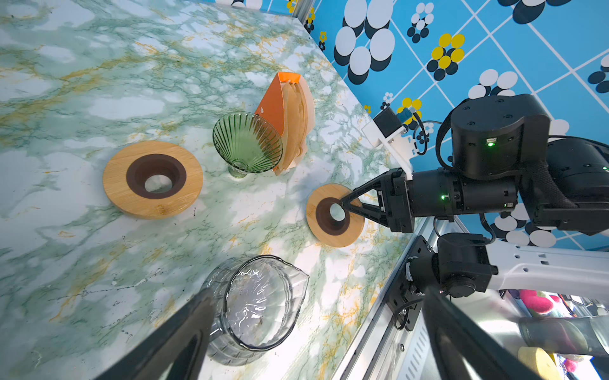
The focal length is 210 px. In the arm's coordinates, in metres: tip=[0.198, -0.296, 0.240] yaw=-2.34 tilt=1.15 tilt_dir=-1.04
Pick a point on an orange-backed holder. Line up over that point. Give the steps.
Orange-backed holder: at (286, 107)
Where the gripper would land: (218, 322)
Gap right in the image ≈ 0.018 m
Gap up in the image ≈ 0.261 m
Image right, in the arm's axes = (cos(yaw), sin(yaw)) = (cos(-2.34), sin(-2.34)) = (-0.696, -0.718)
Image up, in the arm's axes = (-sin(yaw), cos(yaw)) = (0.718, -0.696)
Move = gap right * image right + gap up * image up = 0.018 * (-0.696, -0.718) + 0.261 * (0.718, -0.696) = (0.175, -0.195) m
New position = tip + move = (0.198, -0.296) + (0.175, -0.195) = (0.373, -0.491) m
Distance to move = sqrt(0.175^2 + (-0.195)^2) = 0.262 m
Lined up to begin with (within 0.02 m)? 0.262 >= 0.02, so no
